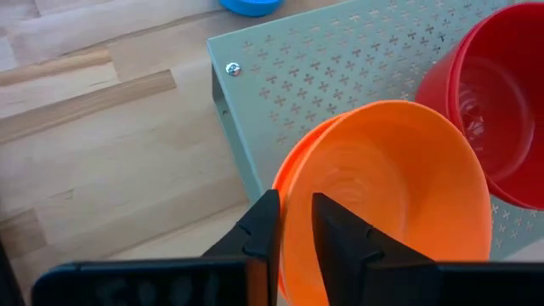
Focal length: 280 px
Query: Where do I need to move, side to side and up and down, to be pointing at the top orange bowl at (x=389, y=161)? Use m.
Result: right 0.053; up 0.002
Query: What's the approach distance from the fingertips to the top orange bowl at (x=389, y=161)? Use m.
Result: 0.043
